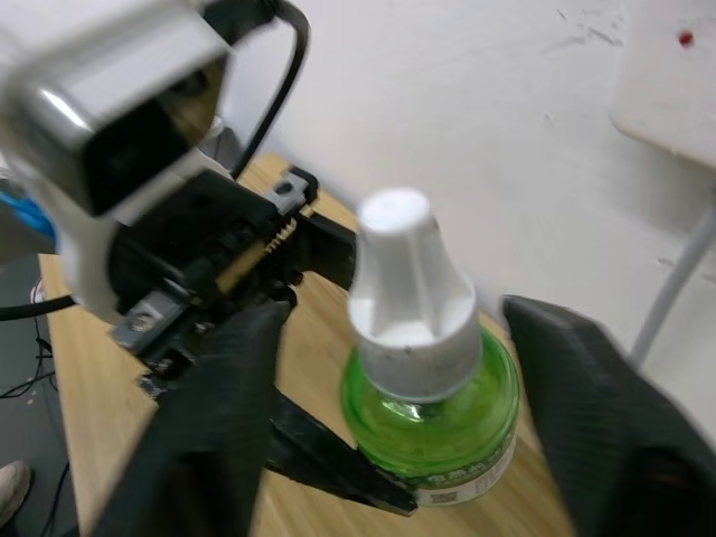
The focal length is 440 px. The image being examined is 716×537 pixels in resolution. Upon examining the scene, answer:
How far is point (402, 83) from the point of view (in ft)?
1.005

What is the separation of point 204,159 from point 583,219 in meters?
0.192

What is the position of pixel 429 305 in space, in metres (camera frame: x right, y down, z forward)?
(0.013, 0.007, 0.083)

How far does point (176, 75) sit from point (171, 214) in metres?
0.050

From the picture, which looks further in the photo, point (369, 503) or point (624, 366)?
point (369, 503)

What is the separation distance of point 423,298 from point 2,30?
88 mm

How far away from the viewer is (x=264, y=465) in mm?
84

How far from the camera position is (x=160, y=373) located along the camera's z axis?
12.4cm

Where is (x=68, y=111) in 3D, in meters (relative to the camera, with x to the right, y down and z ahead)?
(-0.052, -0.028, 0.077)

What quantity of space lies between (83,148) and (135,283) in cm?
6.0

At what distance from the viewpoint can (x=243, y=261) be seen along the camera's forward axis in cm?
13.2

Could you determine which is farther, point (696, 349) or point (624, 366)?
point (696, 349)

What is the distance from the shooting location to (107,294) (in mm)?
133

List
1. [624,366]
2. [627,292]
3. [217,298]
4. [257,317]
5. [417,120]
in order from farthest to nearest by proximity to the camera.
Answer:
[417,120] > [627,292] > [217,298] > [257,317] > [624,366]

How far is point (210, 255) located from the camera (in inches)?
4.82

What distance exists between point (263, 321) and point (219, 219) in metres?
0.045

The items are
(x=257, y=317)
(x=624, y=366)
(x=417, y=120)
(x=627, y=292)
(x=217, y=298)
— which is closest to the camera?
(x=624, y=366)

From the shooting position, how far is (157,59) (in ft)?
0.276

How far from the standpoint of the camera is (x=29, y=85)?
0.248ft

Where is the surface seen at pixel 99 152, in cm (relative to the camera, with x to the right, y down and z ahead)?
(-5.1, -2.3, 8.4)

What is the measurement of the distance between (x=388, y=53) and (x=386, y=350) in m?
0.274

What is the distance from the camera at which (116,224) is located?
0.403 ft

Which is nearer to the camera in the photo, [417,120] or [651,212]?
[651,212]
